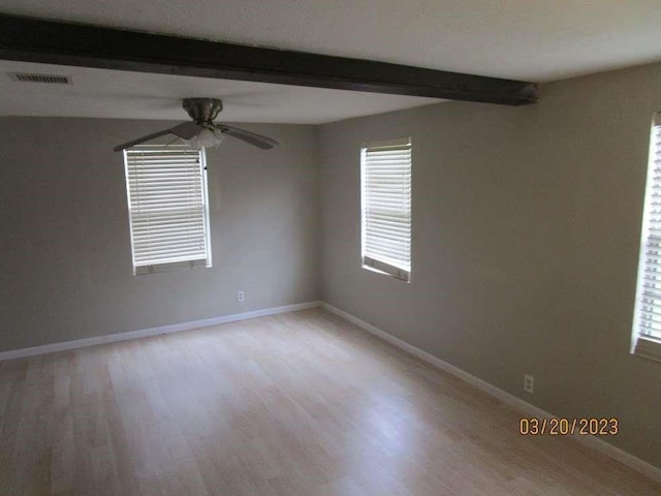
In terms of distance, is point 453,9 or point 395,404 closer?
point 453,9

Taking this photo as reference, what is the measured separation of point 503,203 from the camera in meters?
3.38

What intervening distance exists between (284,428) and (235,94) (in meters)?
2.34

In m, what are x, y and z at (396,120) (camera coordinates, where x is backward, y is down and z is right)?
(-4.41, -1.19, 0.61)

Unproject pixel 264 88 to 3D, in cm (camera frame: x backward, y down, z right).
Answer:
(-305, -103, -42)

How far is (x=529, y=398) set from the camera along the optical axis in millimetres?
3340

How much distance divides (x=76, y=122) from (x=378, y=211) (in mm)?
3055

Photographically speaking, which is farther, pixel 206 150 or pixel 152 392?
pixel 206 150

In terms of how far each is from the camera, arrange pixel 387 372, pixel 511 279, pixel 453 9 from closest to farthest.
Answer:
pixel 453 9, pixel 511 279, pixel 387 372

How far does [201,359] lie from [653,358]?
11.8 ft

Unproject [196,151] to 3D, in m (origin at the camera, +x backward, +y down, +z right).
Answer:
(-5.13, -1.05, -1.45)

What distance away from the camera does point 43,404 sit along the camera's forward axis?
3666mm

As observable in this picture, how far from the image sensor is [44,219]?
4504mm

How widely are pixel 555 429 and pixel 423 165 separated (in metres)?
2.25

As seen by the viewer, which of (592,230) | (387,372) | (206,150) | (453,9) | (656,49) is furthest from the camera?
(206,150)

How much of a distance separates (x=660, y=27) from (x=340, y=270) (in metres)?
4.12

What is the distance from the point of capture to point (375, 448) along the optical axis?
3.00 meters

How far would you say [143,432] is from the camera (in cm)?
325

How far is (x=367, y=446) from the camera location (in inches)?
119

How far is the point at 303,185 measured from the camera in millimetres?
5785

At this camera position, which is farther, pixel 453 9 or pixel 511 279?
pixel 511 279

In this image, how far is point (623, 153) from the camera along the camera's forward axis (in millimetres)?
2609

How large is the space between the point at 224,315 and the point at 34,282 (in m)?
1.95
